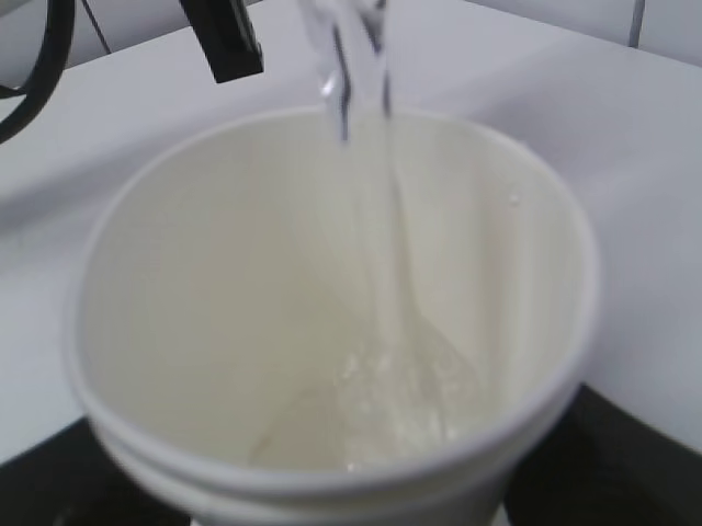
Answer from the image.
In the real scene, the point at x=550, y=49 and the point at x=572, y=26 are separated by 4 centimetres, point to point.
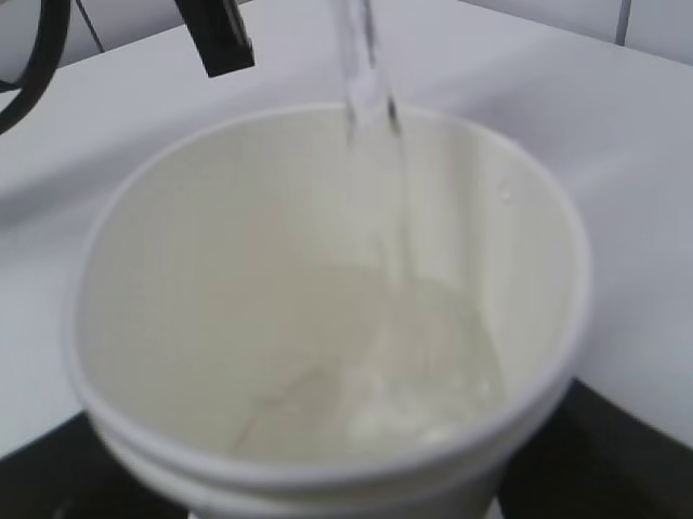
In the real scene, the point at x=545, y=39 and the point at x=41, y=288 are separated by 40 centimetres, point to point.
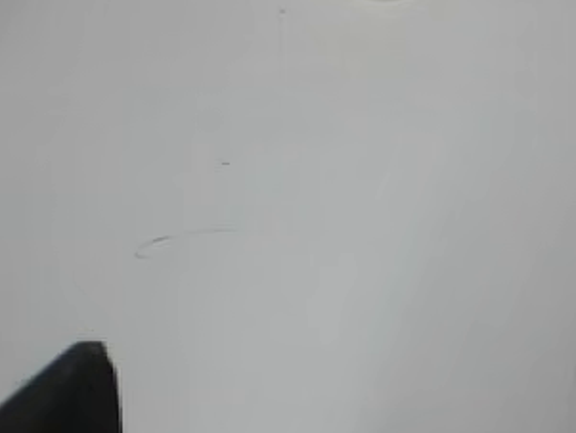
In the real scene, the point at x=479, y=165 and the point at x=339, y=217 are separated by 7 centimetres, point to point.
